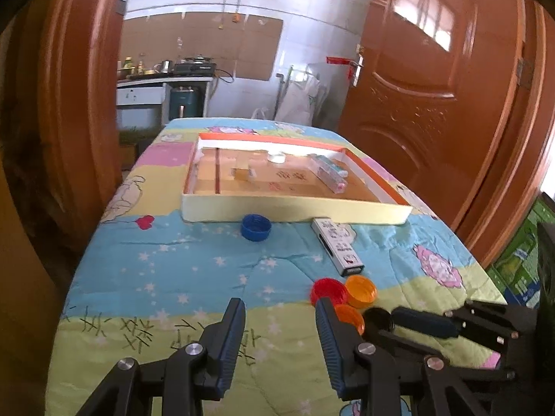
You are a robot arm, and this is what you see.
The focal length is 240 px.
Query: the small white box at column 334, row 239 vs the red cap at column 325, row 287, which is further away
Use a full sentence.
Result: Checking the small white box at column 334, row 239 against the red cap at column 325, row 287, the farther from the camera turns out to be the small white box.
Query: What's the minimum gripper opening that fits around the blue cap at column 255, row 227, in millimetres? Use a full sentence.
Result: A gripper closing on the blue cap at column 255, row 227 needs an opening of about 30 mm.
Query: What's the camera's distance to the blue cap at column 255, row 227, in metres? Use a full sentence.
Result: The camera is separated from the blue cap at column 255, row 227 by 0.240 m.
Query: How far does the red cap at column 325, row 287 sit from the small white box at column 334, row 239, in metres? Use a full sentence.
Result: The distance of the small white box at column 334, row 239 from the red cap at column 325, row 287 is about 0.066 m.
